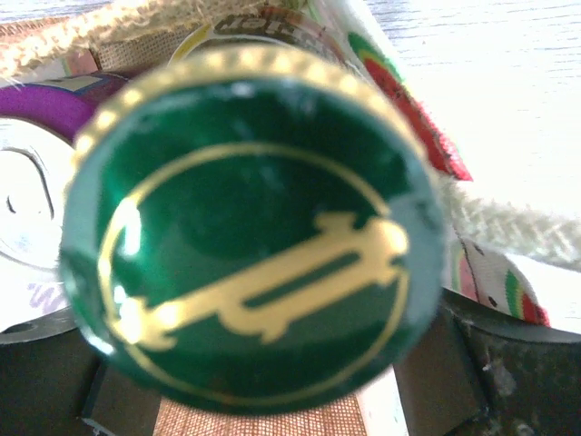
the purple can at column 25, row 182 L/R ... Left
